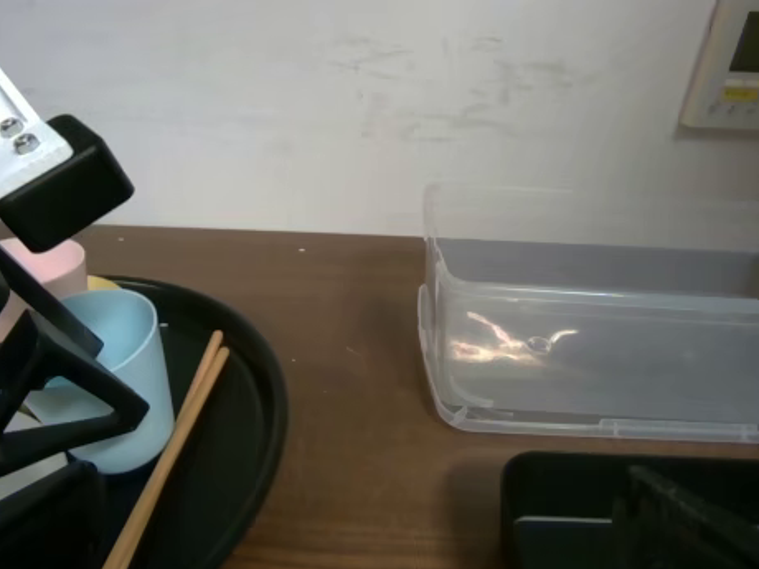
For the fingers to line up with the shallow black tray @ x=223, y=470, the hand should shift 7.7 centimeters to the left.
Comparing the chopstick with the pink cup, the fingertips are nearer to the chopstick.
Projected onto the approach axis, the distance from the fingertips to the shallow black tray @ x=223, y=470 comes to 16.4 centimeters.
